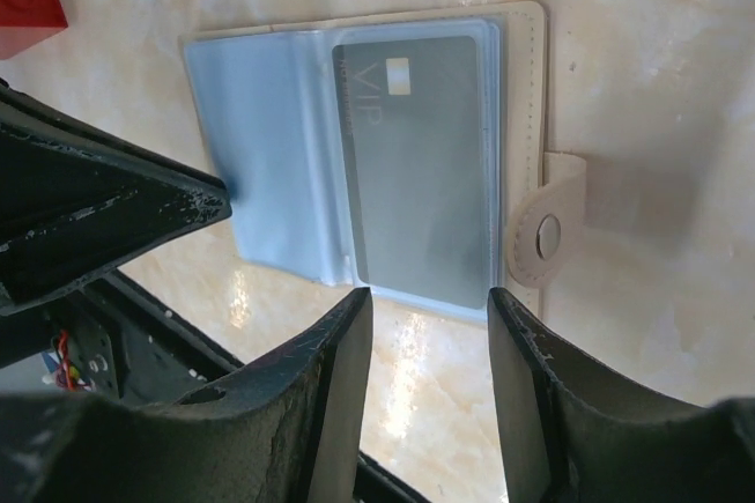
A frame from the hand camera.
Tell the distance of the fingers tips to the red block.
The fingertips are 26.4 cm from the red block.
